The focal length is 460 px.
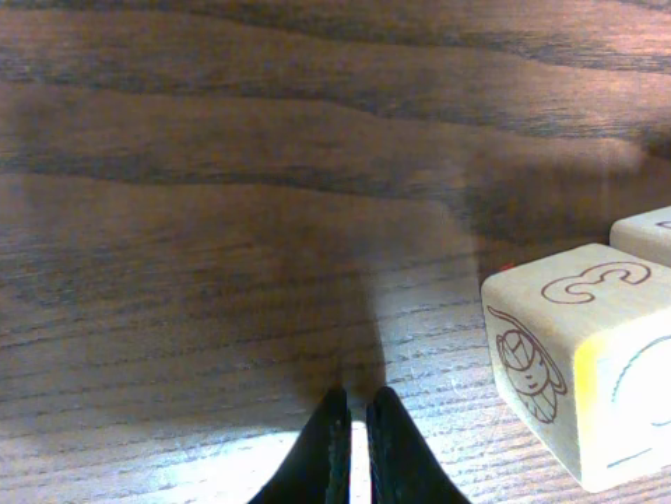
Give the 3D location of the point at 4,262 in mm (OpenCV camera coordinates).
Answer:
(-56, 2, 78)

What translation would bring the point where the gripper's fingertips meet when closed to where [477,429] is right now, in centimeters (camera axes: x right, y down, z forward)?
(3.0, 0.8, 0.9)

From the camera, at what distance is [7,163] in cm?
7.4

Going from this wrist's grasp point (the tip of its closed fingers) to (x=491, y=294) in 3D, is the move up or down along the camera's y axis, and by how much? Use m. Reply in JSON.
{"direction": "up", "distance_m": 0.025}

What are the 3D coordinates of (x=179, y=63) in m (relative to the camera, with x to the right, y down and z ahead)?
(-0.025, -0.031, 0.075)

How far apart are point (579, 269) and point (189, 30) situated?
0.265 ft

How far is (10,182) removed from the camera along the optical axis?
0.07 metres

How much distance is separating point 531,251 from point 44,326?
0.312ft

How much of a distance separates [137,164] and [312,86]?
0.03m

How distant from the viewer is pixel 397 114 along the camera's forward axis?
3.24 inches

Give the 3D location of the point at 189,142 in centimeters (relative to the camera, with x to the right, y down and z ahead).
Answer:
(-2.5, -1.9, 7.8)

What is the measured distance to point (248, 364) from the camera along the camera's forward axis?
0.297 ft

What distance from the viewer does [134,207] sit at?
0.08 meters

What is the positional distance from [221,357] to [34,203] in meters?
0.04

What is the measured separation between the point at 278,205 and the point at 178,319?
2.9 centimetres

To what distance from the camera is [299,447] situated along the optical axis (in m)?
0.07

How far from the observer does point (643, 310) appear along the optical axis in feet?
0.22

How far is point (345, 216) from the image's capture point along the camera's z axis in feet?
0.28

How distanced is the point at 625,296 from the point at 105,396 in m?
0.10

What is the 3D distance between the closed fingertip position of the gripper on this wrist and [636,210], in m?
0.08

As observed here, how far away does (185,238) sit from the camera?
0.269ft

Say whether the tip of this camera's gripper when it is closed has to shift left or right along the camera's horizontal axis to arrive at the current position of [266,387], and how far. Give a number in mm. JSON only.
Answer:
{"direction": "left", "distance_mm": 17}
